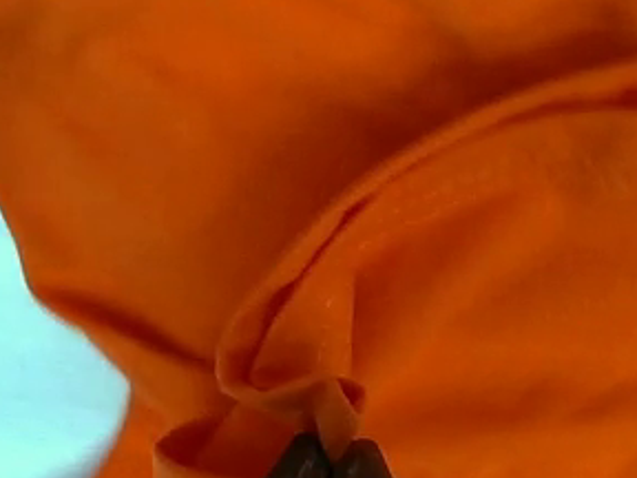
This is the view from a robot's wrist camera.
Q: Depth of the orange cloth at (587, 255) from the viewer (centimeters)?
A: About 16.6 cm from the camera.
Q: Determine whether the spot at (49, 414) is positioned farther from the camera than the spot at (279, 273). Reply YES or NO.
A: YES
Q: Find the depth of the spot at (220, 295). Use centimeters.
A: Somewhere near 16.8 cm.
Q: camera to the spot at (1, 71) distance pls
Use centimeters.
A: Estimated at 15.3 cm.
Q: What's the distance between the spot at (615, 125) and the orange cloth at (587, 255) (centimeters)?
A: About 2.6 cm apart.
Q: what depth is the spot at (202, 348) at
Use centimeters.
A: It's roughly 17.4 cm from the lens.
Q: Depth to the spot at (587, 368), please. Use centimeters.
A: The spot at (587, 368) sits about 17.2 cm away.
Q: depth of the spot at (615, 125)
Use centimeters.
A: Close to 15.5 cm.
